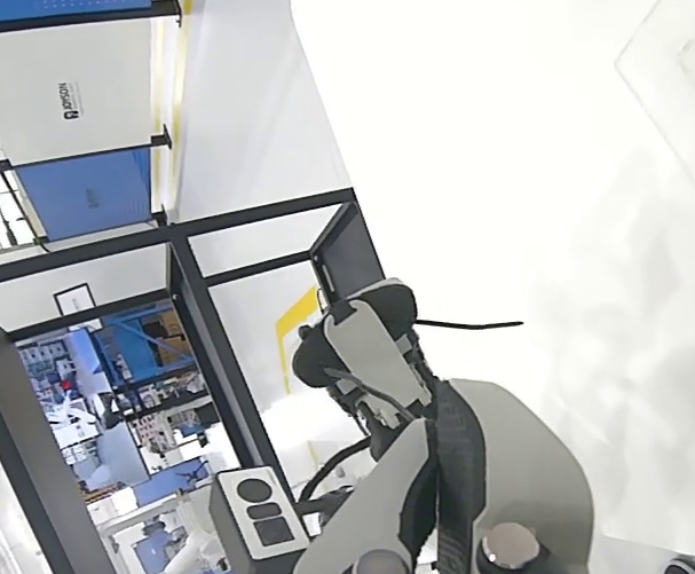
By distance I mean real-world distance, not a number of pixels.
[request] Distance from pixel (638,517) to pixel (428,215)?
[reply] 0.331 meters
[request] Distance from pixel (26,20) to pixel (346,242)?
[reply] 2.749 meters
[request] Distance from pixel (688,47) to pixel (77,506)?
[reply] 1.016 meters
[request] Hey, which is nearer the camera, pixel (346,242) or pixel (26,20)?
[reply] Pixel (346,242)
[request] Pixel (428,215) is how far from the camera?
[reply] 0.545 meters
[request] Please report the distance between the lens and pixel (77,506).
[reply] 0.921 meters
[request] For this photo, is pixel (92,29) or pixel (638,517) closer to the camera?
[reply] Pixel (638,517)
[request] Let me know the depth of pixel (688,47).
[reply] 0.265 meters
